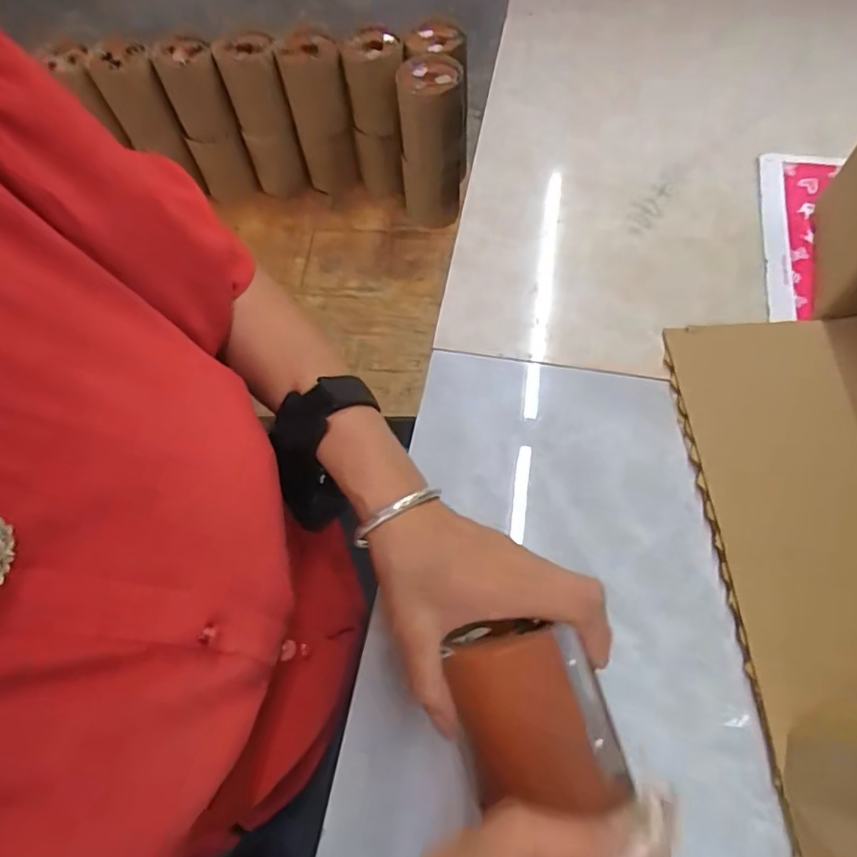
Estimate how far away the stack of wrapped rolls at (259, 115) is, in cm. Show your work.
Edges: (237, 33), (292, 196)
Physical size ≈ 26.2 cm
Size in pixels = √((292 - 237)² + (196 - 33)²) = 172 px
Focal length ≈ 550 px
Depth = focal length · physical size / size in pixels = 550 · 26.2 / 172 = 83.8 cm
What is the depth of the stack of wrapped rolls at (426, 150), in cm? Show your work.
Edges: (429, 52), (442, 228)
Physical size ≈ 25.5 cm
Size in pixels = √((442 - 429)² + (228 - 52)²) = 176 px
Depth = focal length · physical size / size in pixels = 550 · 25.5 / 176 = 79.7 cm
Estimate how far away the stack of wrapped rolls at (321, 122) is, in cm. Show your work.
Edges: (300, 29), (340, 193)
Physical size ≈ 25.7 cm
Size in pixels = √((340 - 300)² + (193 - 29)²) = 169 px
Depth = focal length · physical size / size in pixels = 550 · 25.7 / 169 = 83.6 cm
